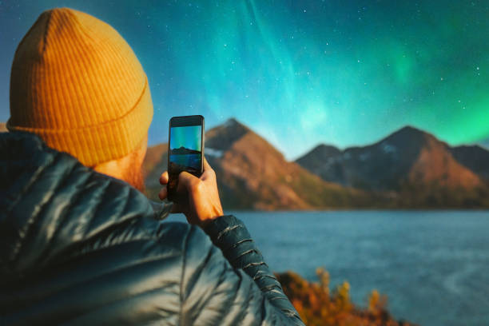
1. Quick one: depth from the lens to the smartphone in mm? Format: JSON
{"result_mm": 592}
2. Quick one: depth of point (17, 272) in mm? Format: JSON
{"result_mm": 337}
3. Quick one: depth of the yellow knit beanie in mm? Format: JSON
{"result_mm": 442}
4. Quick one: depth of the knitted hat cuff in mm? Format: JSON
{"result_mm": 474}
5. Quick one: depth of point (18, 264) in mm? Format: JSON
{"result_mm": 335}
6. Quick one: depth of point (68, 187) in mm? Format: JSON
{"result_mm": 370}
